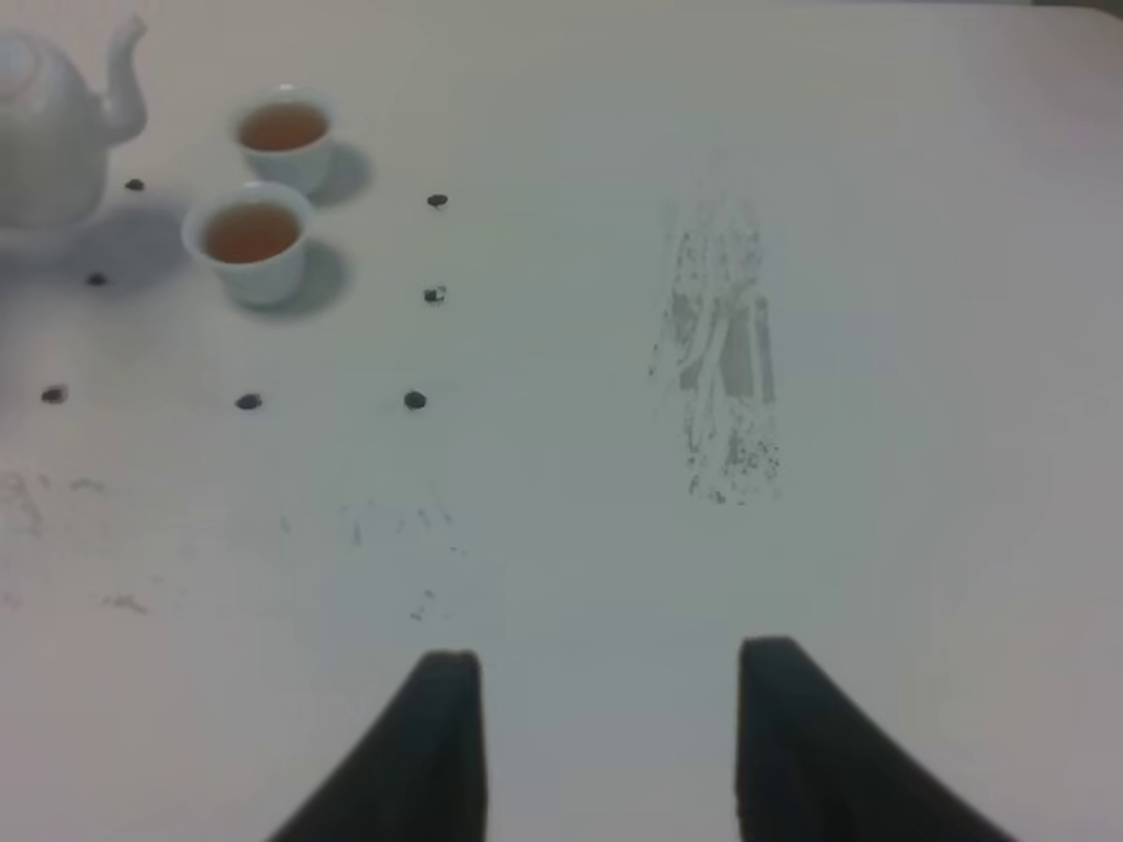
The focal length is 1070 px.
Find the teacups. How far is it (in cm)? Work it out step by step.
Position in the image: (253, 234)
Edge pixels: (183, 232), (306, 251)
Size in the image = √((306 - 183)² + (251 - 232)²) = 124 px
Actual size ≈ 5.5 cm
Distance from the camera = focal length · actual size / size in the image = 1070 · 5.5 / 124 = 47.5 cm
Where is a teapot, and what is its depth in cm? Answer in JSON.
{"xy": [44, 128], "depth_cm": 45.0}
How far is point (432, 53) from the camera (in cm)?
64.3
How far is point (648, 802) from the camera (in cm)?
36.6
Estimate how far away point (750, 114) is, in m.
0.607
